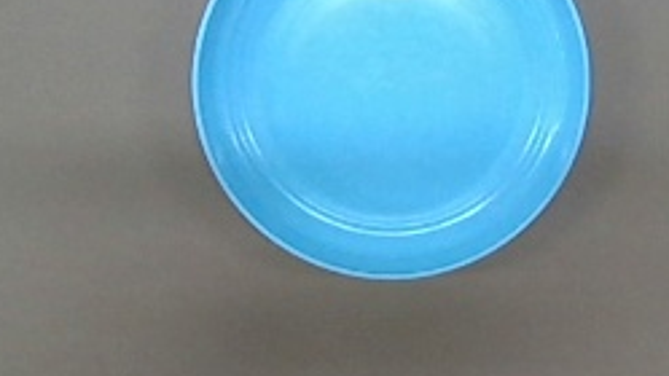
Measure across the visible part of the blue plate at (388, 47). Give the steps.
Real size ≈ 19.5 cm
Edge pixels: (194, 81), (587, 81)
Apparent size = 587 - 194 = 393 px
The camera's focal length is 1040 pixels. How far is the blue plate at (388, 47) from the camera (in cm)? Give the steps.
Distance from the camera = focal length × real size / apparent size = 1040 × 19.5 / 393 = 51.6 cm
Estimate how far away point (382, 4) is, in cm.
52.3
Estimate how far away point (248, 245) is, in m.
0.561
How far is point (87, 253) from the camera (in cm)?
56.2
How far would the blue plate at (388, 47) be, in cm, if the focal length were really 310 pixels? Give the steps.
Distance from the camera = focal length × real size / apparent size = 310 × 19.5 / 393 = 15.4 cm
